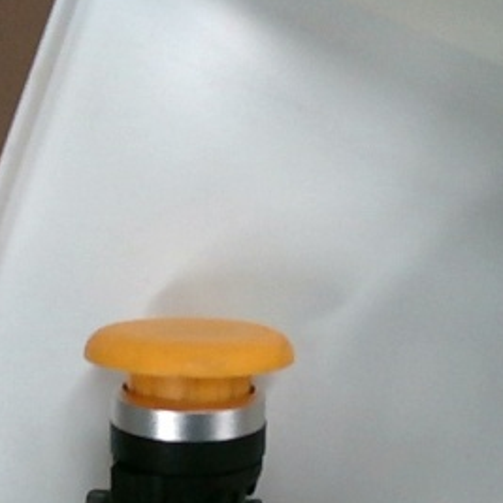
1. Measure longest side of the button. (in meters) Leave out the unit.
0.045
2. How far into the scene is the button, counting from the camera? (in meters) Leave out the unit.
0.164
